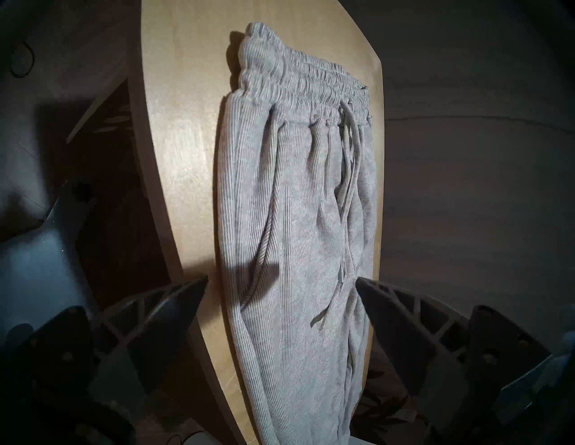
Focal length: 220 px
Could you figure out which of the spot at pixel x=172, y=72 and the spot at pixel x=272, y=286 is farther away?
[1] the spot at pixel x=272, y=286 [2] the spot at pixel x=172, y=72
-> 1
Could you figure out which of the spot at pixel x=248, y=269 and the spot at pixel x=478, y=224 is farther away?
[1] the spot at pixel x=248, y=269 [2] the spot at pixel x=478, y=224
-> 2
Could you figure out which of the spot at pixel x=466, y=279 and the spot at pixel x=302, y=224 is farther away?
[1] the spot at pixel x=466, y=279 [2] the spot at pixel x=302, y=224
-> 1
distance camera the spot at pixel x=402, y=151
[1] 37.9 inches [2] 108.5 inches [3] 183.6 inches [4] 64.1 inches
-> 1
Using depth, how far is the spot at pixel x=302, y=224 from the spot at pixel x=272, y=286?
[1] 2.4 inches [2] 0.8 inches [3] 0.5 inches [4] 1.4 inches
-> 1
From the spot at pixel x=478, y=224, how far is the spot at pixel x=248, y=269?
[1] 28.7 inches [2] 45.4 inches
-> 2
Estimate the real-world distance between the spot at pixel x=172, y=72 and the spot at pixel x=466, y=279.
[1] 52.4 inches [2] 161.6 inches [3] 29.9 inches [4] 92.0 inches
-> 1
